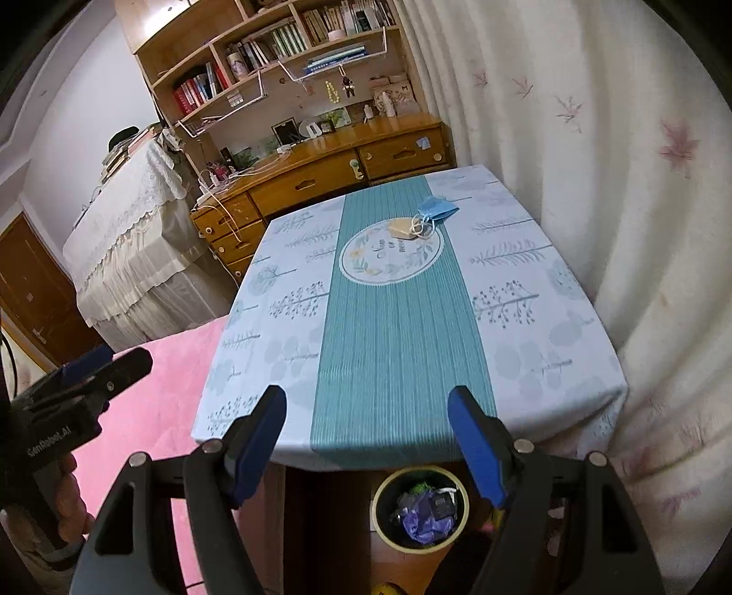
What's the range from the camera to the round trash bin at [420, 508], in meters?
0.581 m.

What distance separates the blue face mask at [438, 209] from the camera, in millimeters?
524 mm.

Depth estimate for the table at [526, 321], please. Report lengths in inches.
13.1 in.

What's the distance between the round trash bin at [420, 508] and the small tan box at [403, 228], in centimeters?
66.3 cm.

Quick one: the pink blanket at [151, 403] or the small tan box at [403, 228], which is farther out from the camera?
The pink blanket.

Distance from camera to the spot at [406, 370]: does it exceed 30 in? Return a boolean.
False

